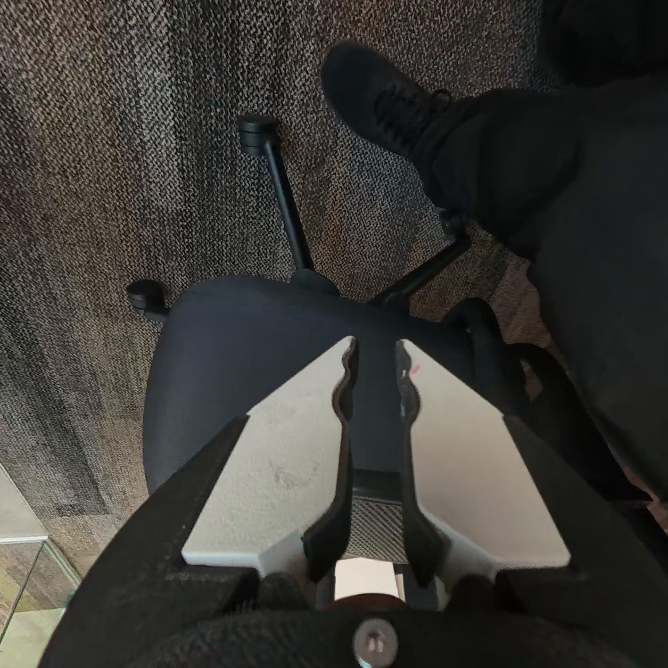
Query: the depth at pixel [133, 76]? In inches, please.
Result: 25.6
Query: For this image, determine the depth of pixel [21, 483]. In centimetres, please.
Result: 120.6
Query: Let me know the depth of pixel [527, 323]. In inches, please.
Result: 39.5
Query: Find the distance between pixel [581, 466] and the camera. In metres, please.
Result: 0.344
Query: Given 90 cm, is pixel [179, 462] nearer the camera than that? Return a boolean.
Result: True
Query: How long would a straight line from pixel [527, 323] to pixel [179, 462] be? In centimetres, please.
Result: 91.6
